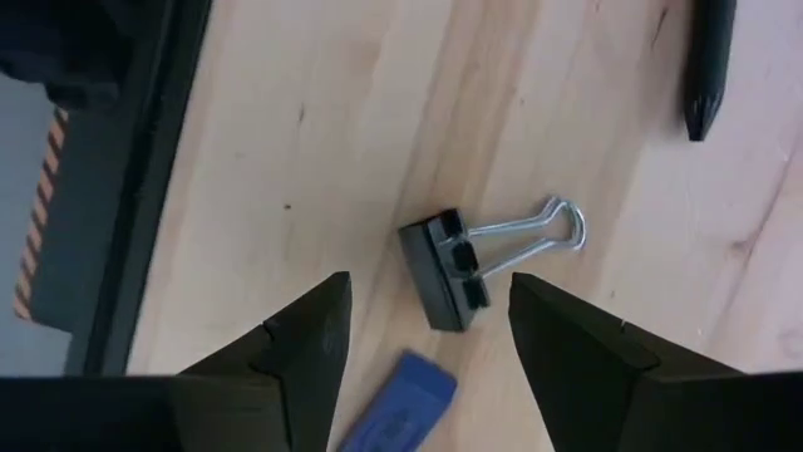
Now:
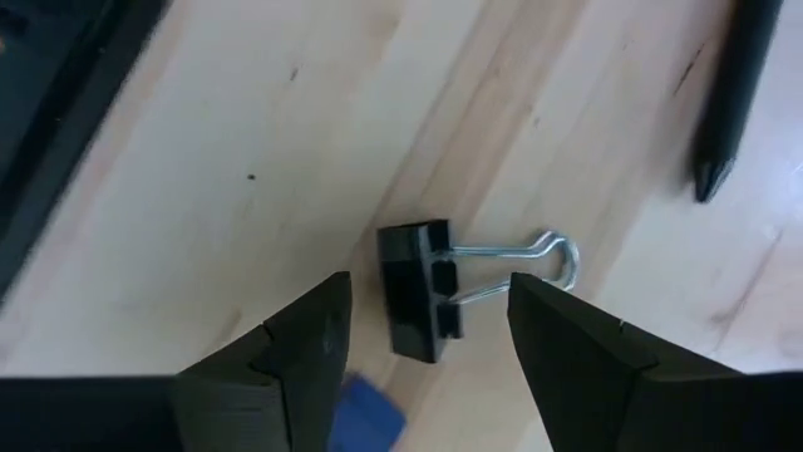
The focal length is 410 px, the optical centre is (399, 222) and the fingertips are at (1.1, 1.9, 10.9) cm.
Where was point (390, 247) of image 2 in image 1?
[410, 242]
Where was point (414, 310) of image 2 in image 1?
[439, 292]
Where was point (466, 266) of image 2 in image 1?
[483, 243]
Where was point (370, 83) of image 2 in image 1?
[367, 105]
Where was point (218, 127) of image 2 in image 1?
[252, 173]
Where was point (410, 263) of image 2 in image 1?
[429, 252]
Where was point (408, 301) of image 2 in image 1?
[433, 285]
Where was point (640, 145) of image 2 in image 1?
[627, 98]
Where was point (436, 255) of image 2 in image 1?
[452, 240]
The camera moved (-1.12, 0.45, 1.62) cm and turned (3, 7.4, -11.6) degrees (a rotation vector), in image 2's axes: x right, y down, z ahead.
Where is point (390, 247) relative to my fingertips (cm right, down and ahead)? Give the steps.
Match in image 1: (410, 242)
Lens distortion: small
Without the rotation = (410, 242) rotated by (-3, -7.4, 11.6) degrees = (351, 260)
Shift in x = 351 - 390 = -39 px
Pixels from centre = 351 - 399 = -48 px
Depth = (focal length * move right - pixels from centre * move ahead) / shift = (410 * (-1.12) - (-48) * 1.62) / (-39) = (-459.2 - (-77.76)) / (-39) = -381.44 / (-39) = 9.8 cm
Right of the camera = (x - centre x) * depth / focal length = (390 - 399) * 9.8 / 410 = -0.2 cm
Down from the camera = (y - centre y) * depth / focal length = (247 - 222) * 9.8 / 410 = 0.6 cm
Offset = (right, down, depth) - fingertips = (-0.2, 0.6, 9.8) - (1.1, 1.9, 10.9) = (-1.3, -1.3, -1.1) cm
Between the fingers? maybe
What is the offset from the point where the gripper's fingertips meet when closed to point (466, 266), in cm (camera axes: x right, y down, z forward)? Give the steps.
Match in image 1: (483, 243)
Lens distortion: small
Without the rotation = (483, 243) rotated by (-3, -7.4, 11.6) degrees = (422, 275)
Shift in x = 422 - 466 = -44 px
Pixels from centre = 422 - 399 = 23 px
Depth = (focal length * move right - pixels from centre * move ahead) / shift = (410 * (-1.12) - 23 * 1.62) / (-44) = (-459.2 - 37.26) / (-44) = -496.46 / (-44) = 11.3 cm
Right of the camera = (x - centre x) * depth / focal length = (466 - 399) * 11.3 / 410 = 1.8 cm
Down from the camera = (y - centre y) * depth / focal length = (266 - 222) * 11.3 / 410 = 1.2 cm
Offset = (right, down, depth) - fingertips = (1.8, 1.2, 11.3) - (1.1, 1.9, 10.9) = (0.7, -0.7, 0.4) cm
Between the fingers? maybe
